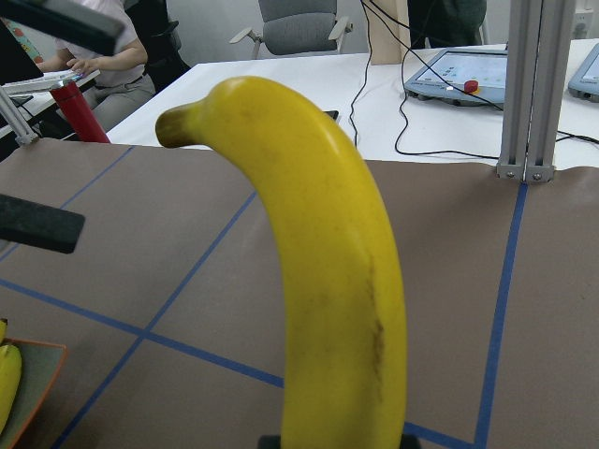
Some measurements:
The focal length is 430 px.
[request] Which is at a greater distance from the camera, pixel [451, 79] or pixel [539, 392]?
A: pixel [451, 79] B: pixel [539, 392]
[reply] A
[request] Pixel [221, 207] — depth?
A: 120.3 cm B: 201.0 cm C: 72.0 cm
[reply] C
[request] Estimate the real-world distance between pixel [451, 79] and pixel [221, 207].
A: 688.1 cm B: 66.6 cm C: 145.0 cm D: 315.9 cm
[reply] B
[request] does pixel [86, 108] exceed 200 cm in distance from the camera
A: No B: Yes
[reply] A
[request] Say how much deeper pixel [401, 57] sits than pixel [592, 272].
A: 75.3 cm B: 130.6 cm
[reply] A
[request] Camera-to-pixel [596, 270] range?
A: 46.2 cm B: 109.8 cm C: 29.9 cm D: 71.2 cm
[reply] A
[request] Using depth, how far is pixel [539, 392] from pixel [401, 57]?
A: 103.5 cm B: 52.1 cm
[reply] A
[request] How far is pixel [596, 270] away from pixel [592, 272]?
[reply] 0.5 cm
